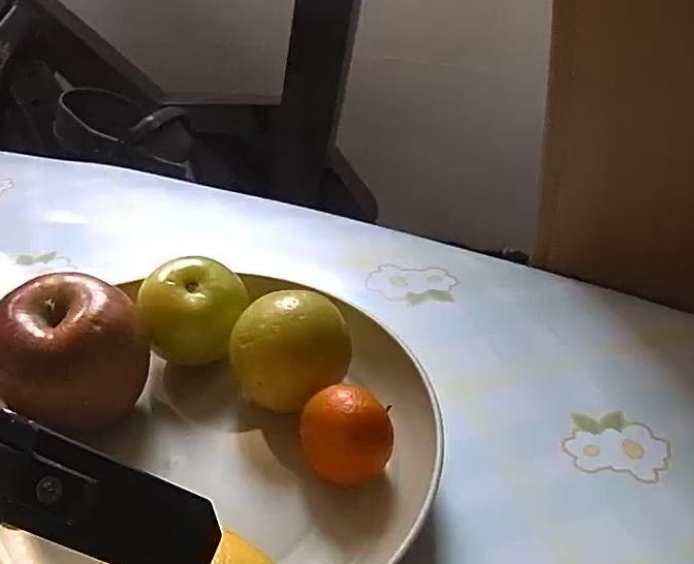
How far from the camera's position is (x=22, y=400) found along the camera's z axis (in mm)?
269

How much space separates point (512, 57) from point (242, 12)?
1.294 ft

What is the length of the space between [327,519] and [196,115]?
2.251 feet

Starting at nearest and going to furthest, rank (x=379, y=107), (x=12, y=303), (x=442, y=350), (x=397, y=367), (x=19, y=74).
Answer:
1. (x=12, y=303)
2. (x=397, y=367)
3. (x=442, y=350)
4. (x=19, y=74)
5. (x=379, y=107)

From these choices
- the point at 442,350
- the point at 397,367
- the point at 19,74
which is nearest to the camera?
the point at 397,367

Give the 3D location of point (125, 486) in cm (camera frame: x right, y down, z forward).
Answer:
(-3.8, 3.5, 12.7)

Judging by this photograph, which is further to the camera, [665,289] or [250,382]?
[665,289]

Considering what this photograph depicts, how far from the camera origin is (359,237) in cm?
43.4

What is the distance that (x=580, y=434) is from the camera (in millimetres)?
306

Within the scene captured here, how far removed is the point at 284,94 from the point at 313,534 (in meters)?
0.632

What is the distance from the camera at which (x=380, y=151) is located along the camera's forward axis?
1144 millimetres

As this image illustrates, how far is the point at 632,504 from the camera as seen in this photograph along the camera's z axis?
10.83 inches

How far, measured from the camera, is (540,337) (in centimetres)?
35.9

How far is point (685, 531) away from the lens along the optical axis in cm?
26.3

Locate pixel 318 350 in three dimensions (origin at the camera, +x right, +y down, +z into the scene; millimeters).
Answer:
(-11, 26, 288)

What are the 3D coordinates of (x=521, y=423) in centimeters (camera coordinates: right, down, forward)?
(7.3, 5.5, 31.2)

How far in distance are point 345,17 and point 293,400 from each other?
54.9 cm

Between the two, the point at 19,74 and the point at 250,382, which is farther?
the point at 19,74

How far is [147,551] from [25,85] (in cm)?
93.1

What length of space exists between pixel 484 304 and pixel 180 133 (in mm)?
455

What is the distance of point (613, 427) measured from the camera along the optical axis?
310 millimetres

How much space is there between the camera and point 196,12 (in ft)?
3.679

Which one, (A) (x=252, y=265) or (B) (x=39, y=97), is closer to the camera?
(A) (x=252, y=265)
